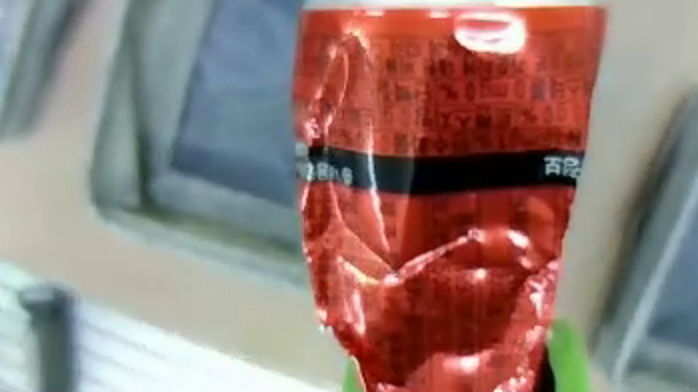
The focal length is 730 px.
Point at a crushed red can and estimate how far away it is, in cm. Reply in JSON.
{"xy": [445, 71], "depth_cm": 9.7}
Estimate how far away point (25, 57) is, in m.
0.43
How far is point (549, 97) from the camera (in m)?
0.10
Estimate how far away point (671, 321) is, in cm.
52.8
